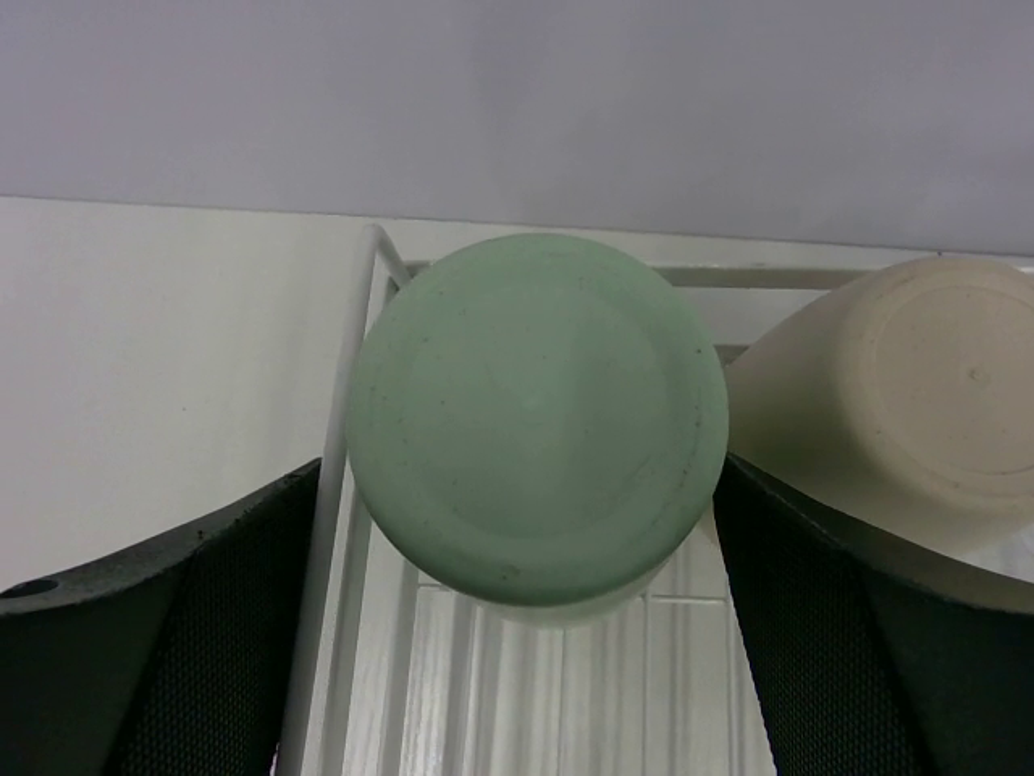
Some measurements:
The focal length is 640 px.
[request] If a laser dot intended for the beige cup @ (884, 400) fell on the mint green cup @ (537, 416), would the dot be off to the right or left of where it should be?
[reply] Left
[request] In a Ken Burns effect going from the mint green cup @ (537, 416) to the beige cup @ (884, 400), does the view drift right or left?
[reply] Right
